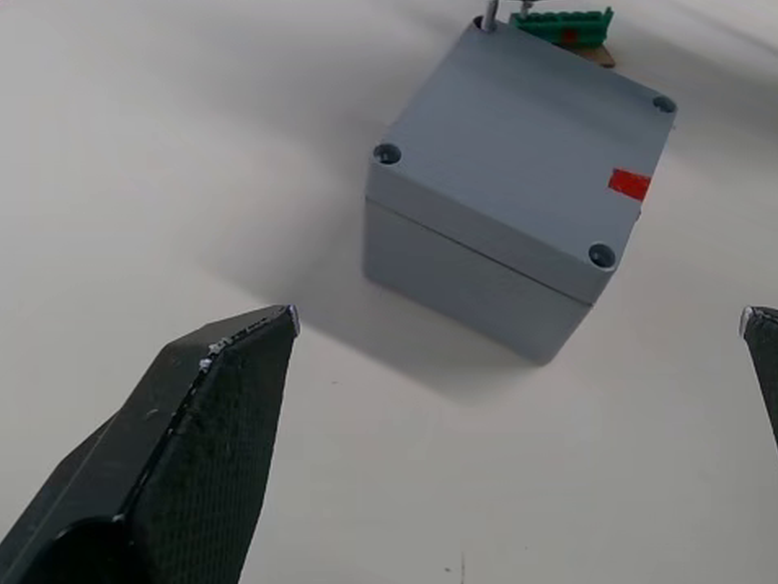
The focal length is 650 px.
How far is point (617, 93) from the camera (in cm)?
19.8
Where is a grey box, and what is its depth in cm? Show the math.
Location: (504, 186)
Endpoints: (393, 126), (627, 242)
Apparent size = sqrt((627 - 393)^2 + (242 - 126)^2) = 261 px
Real size: about 6.9 cm
Depth = focal length * real size / apparent size = 650 * 6.9 / 261 = 17.2 cm
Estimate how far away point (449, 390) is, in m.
0.201
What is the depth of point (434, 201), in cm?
16.9
